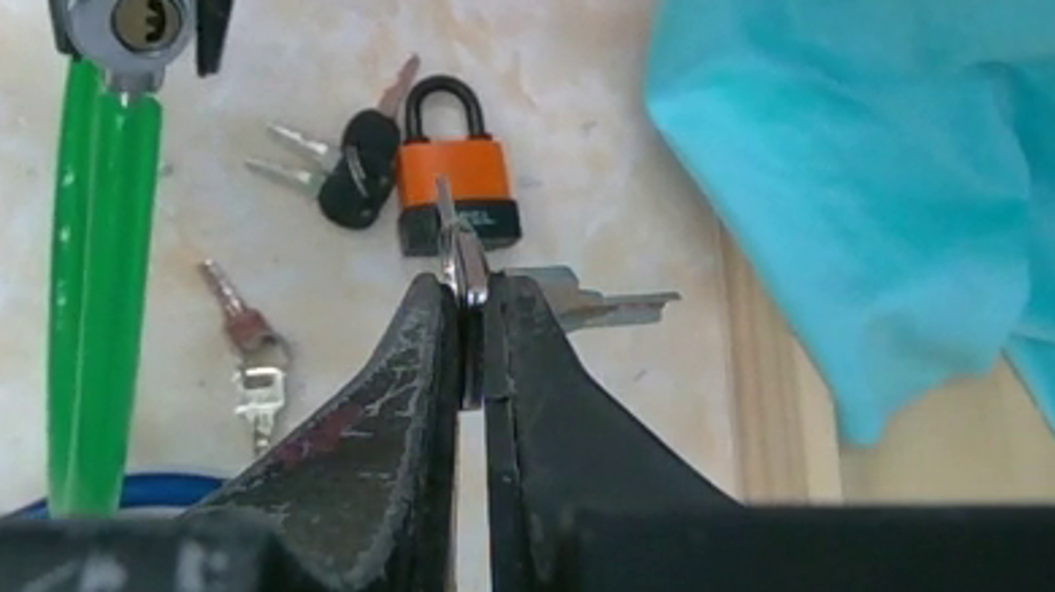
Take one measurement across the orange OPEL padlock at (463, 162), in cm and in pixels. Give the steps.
Physical span ≈ 4.2 cm
Opposite edges: (399, 170), (504, 157)
Apparent span = √((504 - 399)² + (170 - 157)²) = 106 px
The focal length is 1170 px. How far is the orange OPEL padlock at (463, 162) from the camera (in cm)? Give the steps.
Depth = focal length · physical span / apparent span = 1170 · 4.2 / 106 = 46.4 cm
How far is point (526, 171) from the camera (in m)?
0.487
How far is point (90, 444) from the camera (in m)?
0.253
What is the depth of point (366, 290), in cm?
45.3
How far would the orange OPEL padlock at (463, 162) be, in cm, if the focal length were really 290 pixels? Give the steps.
Depth = focal length · physical span / apparent span = 290 · 4.2 / 106 = 11.5 cm
